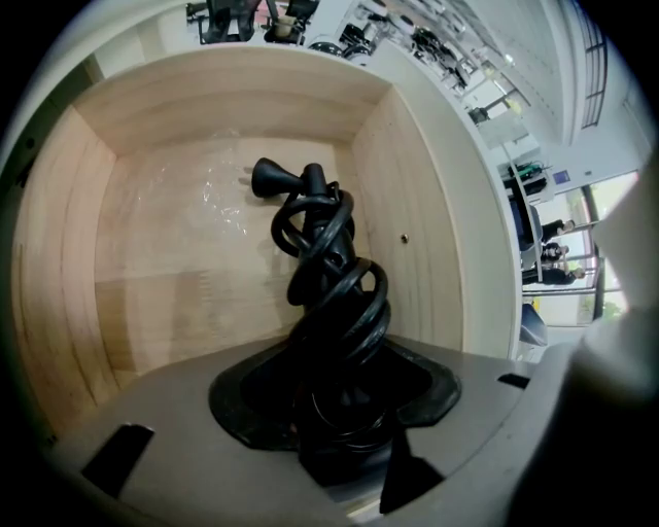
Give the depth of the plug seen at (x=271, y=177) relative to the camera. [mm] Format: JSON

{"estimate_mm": 93}

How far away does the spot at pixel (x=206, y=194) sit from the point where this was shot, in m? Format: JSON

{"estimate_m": 0.087}

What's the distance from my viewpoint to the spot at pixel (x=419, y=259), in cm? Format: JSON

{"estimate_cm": 9.3}

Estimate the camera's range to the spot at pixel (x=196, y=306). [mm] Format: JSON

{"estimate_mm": 79}

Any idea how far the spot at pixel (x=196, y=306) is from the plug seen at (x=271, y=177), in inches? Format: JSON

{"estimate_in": 3.9}

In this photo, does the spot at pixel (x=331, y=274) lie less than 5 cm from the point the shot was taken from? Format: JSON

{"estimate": false}

